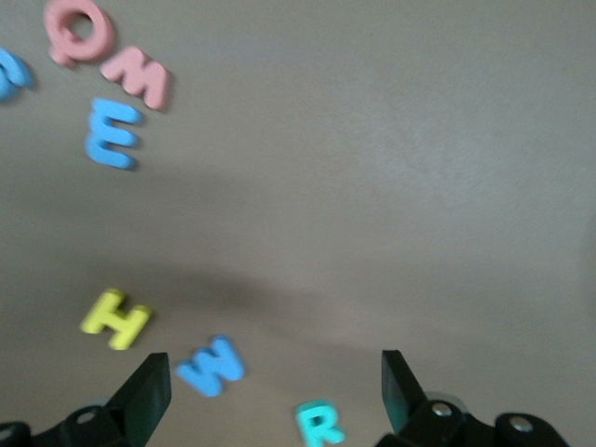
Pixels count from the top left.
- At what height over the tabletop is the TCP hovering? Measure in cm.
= 8.0
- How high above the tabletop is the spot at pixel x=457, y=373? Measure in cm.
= 0.0
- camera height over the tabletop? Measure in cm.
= 23.2
